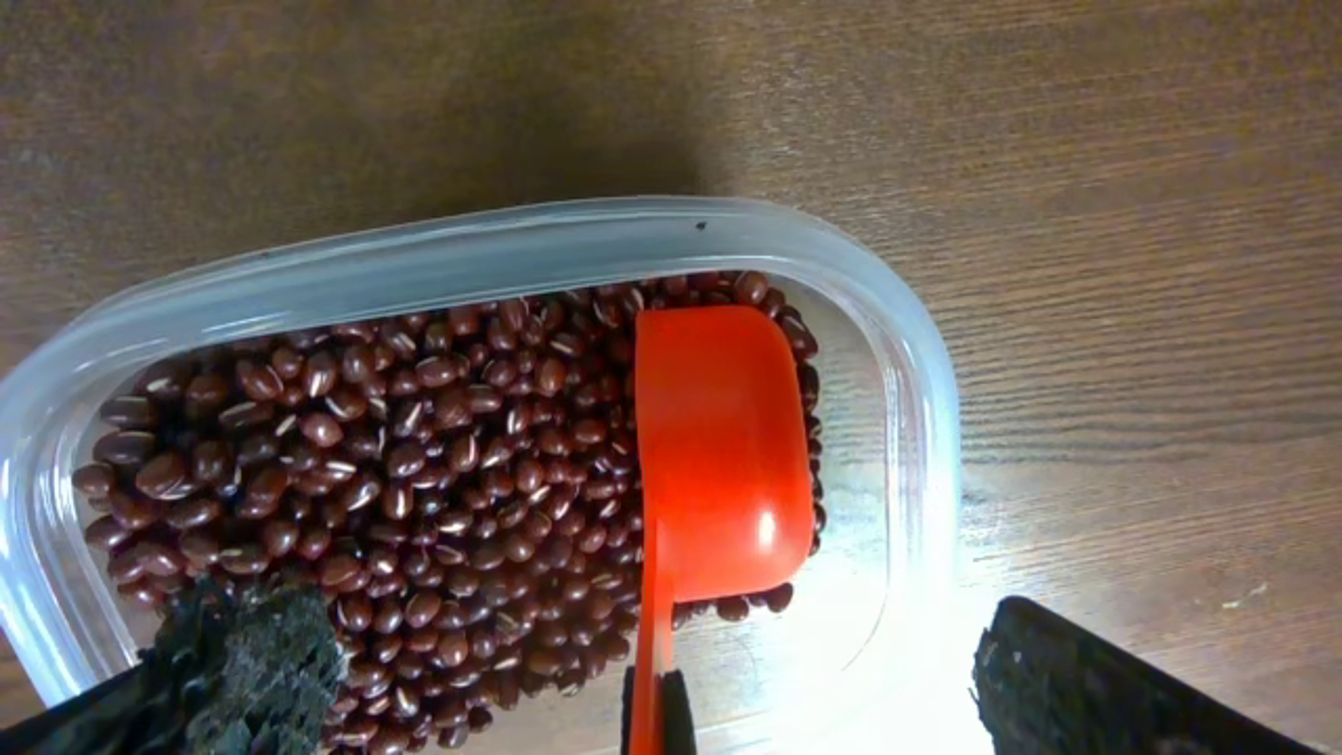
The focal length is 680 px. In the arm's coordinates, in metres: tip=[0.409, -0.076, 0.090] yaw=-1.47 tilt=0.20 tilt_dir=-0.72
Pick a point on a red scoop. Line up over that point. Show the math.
Red scoop: at (724, 451)
Where the gripper would land: (630, 468)
Offset right in the picture ≈ 0.015 m
Offset up in the picture ≈ 0.012 m
Picture right, in the arm's axes = (cos(yaw), sin(yaw)) = (cos(-1.47), sin(-1.47)) = (0.101, -0.995)
Picture up, in the arm's axes = (-sin(yaw), cos(yaw)) = (0.995, 0.101)
Move = offset right × picture right + offset up × picture up = 0.015 × (0.101, -0.995) + 0.012 × (0.995, 0.101) = (0.013, -0.014) m
Target = tip + move = (0.409, -0.076) + (0.013, -0.014) = (0.422, -0.090) m
Distance to move = √(0.013² + (-0.014)²) = 0.019 m
Lined up before moving (within 0.02 m)? 0.019 < 0.02, so yes
